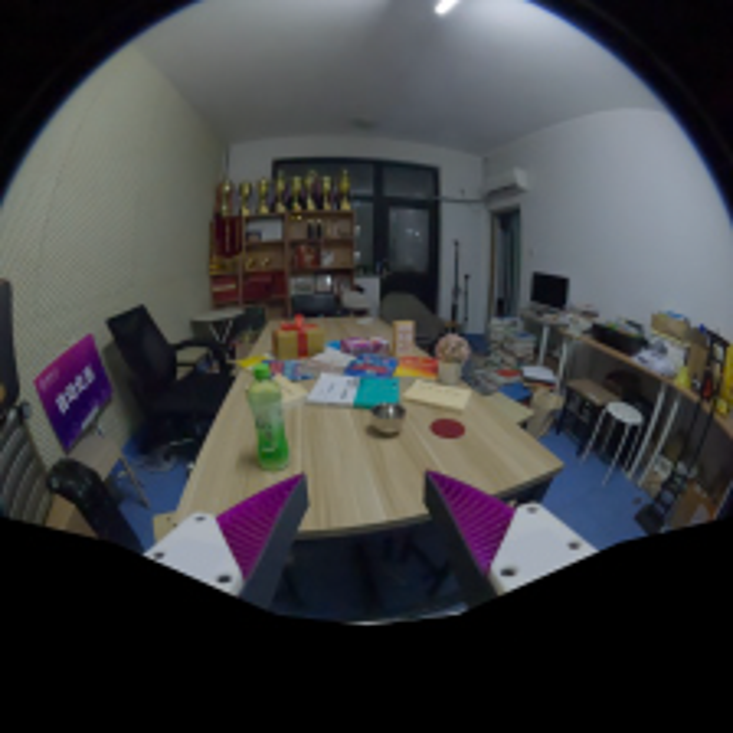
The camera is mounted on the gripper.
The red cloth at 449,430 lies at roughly 0.7 m from the camera.
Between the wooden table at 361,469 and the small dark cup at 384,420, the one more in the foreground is the wooden table.
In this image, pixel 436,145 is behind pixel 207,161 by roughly 1.0 m.
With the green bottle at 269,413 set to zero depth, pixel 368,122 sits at 2.0 m.
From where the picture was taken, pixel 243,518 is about 0.1 m away.
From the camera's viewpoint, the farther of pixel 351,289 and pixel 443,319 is pixel 443,319.
